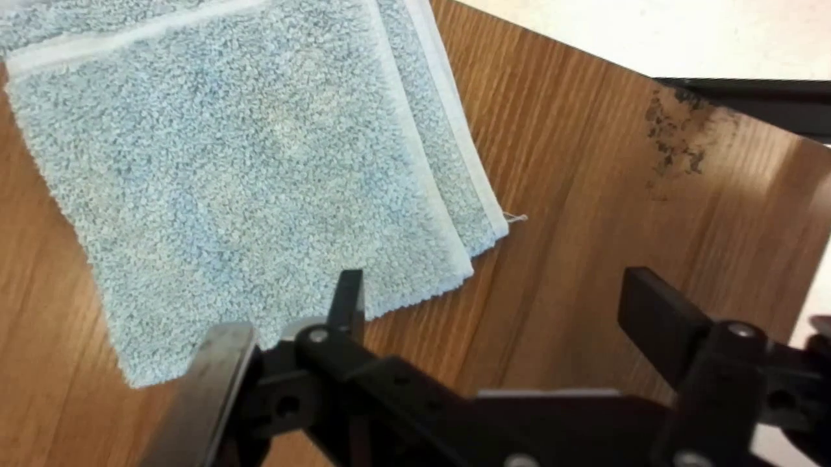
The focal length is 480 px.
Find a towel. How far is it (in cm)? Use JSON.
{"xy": [255, 167], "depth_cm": 21.4}
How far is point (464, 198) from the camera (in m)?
0.23
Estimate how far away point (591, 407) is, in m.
0.09
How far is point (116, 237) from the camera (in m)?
0.21
